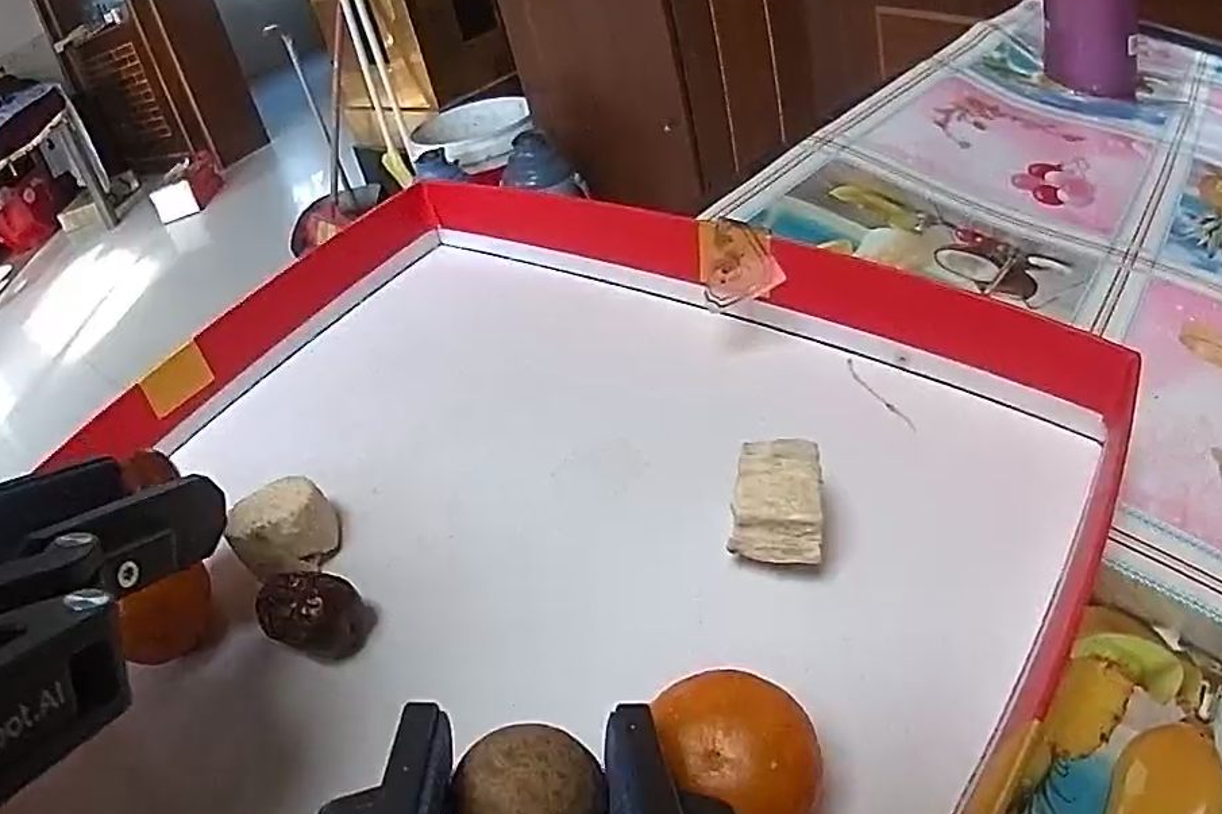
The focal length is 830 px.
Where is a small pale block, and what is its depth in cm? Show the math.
Location: (779, 473)
Edge pixels: (775, 440), (775, 563)
Size in pixels = 563 - 440 = 123 px
Real size ≈ 2.5 cm
Depth = focal length · real size / size in pixels = 830 · 2.5 / 123 = 16.9 cm
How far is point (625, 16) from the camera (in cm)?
127.9
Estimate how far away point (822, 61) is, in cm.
124.9
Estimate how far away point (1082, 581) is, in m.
0.125
